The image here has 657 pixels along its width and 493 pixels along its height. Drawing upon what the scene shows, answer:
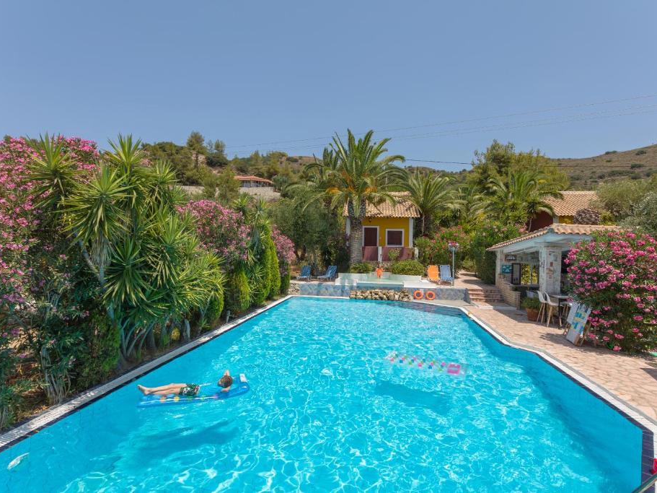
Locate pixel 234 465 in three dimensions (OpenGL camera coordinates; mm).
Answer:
(-1508, -3489, -5432)

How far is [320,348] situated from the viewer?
11025mm

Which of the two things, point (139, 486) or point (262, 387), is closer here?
point (139, 486)

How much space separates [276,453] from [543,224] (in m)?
33.8

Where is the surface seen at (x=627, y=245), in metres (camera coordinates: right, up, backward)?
(8.24, 0.04, -9.29)

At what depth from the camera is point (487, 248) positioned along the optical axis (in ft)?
66.9

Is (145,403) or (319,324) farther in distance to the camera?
(319,324)

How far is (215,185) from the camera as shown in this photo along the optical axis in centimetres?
5323

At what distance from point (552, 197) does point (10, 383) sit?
3896 centimetres

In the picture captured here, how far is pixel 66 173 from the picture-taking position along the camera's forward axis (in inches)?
251

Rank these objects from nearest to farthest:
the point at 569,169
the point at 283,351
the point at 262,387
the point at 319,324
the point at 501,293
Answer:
the point at 262,387 → the point at 283,351 → the point at 319,324 → the point at 501,293 → the point at 569,169

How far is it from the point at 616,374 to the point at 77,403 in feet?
37.7

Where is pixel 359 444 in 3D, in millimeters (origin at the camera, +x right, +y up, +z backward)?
(549, -3501, -6011)

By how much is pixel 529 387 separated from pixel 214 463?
7.05 meters

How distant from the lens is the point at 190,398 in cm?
735

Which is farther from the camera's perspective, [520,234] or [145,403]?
[520,234]

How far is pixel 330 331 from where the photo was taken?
42.5 ft

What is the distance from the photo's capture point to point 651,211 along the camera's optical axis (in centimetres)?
1234

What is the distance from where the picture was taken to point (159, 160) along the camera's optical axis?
805cm

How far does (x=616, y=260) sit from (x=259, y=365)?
1028 cm

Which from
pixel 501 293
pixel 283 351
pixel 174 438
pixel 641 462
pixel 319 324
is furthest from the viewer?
pixel 501 293

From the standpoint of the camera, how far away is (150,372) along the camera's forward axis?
8431mm

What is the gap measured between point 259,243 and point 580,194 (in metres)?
34.1
